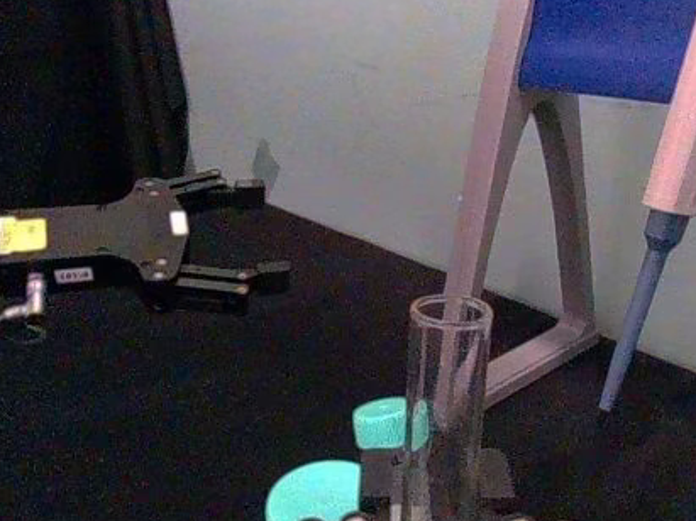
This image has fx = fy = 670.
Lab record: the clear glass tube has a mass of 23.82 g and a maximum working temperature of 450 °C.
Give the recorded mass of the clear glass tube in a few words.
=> 23.82 g
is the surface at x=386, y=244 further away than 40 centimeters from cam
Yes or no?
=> yes
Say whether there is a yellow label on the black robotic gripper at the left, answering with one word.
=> Yes
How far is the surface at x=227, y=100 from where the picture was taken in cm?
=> 88.1 centimeters
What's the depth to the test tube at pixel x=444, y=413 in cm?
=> 13.3 centimeters
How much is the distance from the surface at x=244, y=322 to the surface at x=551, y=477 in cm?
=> 28.7 centimeters
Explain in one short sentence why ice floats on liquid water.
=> Ice floats because it is less dense than liquid water.
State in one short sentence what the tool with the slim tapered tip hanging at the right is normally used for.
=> It is a pipette, normally used to measure and transfer small amounts of liquid.
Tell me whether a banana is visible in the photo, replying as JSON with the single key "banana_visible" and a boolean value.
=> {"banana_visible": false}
